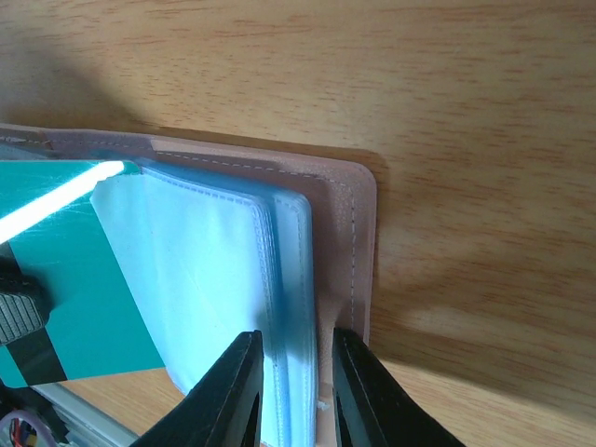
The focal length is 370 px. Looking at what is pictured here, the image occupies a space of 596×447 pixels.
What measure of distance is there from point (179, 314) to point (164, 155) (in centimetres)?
4.8

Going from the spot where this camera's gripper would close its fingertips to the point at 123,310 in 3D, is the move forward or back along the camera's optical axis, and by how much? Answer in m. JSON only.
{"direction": "forward", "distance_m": 0.021}

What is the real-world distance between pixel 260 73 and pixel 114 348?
10.3 centimetres

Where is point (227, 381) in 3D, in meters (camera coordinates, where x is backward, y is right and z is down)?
(-0.067, -0.012, 0.030)

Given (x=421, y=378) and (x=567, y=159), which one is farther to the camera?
(x=421, y=378)

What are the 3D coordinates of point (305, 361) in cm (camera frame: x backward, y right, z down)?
(-9.6, 0.3, 3.7)

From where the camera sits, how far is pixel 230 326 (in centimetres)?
10.2

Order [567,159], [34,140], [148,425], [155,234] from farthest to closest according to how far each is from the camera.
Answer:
[148,425]
[34,140]
[155,234]
[567,159]

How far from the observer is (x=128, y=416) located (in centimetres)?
24.1

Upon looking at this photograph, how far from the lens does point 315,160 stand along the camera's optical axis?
7.5 centimetres

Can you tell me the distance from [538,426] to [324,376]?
0.168ft

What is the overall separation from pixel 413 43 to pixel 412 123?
1.3 centimetres

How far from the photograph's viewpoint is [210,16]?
0.234 ft

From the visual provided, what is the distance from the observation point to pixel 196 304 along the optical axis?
105 millimetres

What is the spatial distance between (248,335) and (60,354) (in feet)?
0.242

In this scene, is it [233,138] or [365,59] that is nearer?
[365,59]

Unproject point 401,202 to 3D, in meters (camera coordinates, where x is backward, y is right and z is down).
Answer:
(-0.071, 0.021, -0.004)

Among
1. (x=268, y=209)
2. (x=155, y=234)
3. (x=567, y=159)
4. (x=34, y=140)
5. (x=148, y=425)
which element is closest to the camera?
(x=567, y=159)

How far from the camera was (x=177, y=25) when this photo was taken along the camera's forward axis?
76mm

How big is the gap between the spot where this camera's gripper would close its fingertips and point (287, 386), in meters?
0.015

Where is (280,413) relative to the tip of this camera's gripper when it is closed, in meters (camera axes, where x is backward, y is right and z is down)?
(-0.012, -0.005, 0.023)

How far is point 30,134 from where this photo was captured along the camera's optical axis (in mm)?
123

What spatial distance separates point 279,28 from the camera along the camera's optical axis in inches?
2.59

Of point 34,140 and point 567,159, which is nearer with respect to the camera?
point 567,159

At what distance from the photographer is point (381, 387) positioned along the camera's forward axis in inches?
2.53

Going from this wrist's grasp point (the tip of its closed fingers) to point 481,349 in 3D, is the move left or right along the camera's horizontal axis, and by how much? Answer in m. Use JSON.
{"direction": "right", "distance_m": 0.039}

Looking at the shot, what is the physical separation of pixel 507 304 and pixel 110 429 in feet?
1.096
